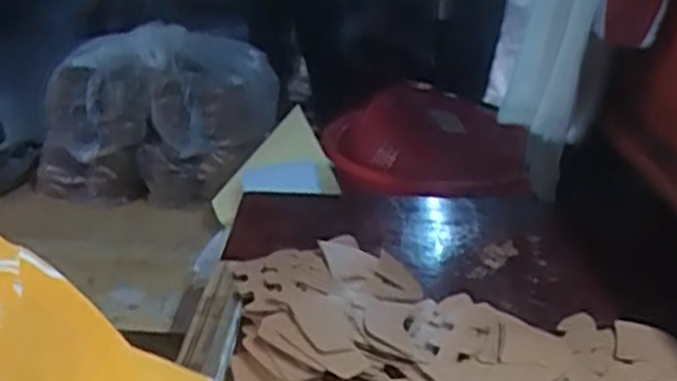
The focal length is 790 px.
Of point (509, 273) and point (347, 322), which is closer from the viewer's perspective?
point (347, 322)

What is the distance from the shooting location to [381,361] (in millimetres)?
556

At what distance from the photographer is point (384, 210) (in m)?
0.941

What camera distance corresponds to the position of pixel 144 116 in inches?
52.67

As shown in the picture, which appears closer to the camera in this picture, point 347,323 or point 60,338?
point 60,338

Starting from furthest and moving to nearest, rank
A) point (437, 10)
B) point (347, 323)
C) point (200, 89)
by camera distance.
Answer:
point (437, 10)
point (200, 89)
point (347, 323)

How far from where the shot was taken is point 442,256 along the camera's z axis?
0.807 m

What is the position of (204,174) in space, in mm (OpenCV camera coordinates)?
(-228, -28, 1352)

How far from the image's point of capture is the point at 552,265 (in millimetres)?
760

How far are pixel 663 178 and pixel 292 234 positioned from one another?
0.374 m

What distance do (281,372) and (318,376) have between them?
0.030 m

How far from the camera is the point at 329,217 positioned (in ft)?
3.064

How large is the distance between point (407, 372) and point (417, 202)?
0.392 m

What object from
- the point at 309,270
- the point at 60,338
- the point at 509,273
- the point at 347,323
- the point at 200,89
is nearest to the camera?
the point at 60,338

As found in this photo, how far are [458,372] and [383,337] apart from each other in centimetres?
5.8

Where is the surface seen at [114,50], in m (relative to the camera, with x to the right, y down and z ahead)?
(-0.394, -0.247, 1.400)

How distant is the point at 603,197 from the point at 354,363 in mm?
394

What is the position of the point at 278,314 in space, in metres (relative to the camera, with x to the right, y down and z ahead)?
(-0.046, 0.095, 0.609)

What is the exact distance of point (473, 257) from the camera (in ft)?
2.567

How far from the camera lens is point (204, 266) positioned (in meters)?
1.193

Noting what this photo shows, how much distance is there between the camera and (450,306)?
2.108ft

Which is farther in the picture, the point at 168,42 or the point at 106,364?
the point at 168,42

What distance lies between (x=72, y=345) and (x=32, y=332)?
1.5 cm
